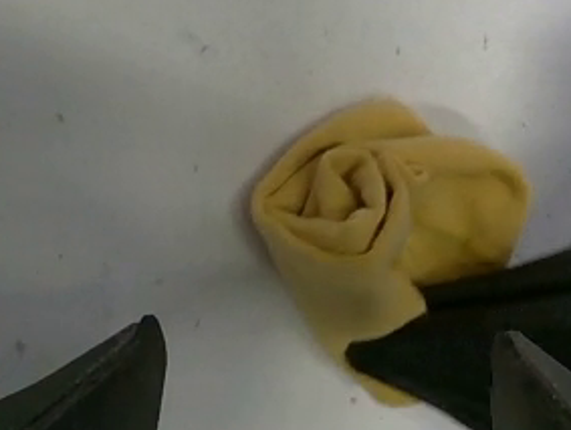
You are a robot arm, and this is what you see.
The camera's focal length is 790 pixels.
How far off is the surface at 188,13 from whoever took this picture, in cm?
17.8 cm
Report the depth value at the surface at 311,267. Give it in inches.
7.6 in
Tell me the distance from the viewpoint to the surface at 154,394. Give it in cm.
14.3 cm
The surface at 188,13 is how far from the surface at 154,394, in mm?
84 mm
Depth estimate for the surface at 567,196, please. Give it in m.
0.283 m
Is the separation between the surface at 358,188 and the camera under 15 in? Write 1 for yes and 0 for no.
1
